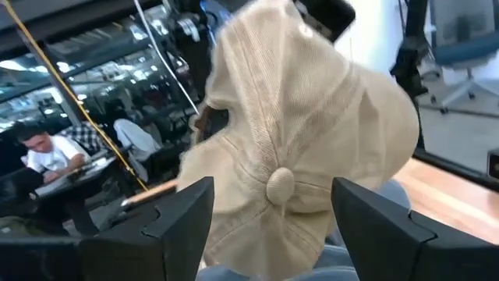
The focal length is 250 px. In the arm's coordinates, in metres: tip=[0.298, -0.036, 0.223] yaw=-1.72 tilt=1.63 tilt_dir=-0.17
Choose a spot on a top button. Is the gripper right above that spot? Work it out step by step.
Top button: at (281, 185)
Spot straight below the gripper: below the picture
Error right in the picture ~ 0.002 m
Error up in the picture ~ 0.011 m
Picture right, in the arm's axes = (cos(yaw), sin(yaw)) = (cos(-1.72), sin(-1.72)) = (-0.149, -0.989)
Picture up, in the arm's axes = (-sin(yaw), cos(yaw)) = (0.989, -0.149)
Move = error right * picture right + error up * picture up = 0.002 * (-0.149, -0.989) + 0.011 * (0.989, -0.149) = (0.011, -0.004) m
Goal = tip + move = (0.298, -0.036) + (0.011, -0.004) = (0.309, -0.040) m
Length of the move = sqrt(0.011**2 + (-0.004)**2) = 0.012 m
Lined up (within 0.02 m)? 0.012 < 0.02, so yes
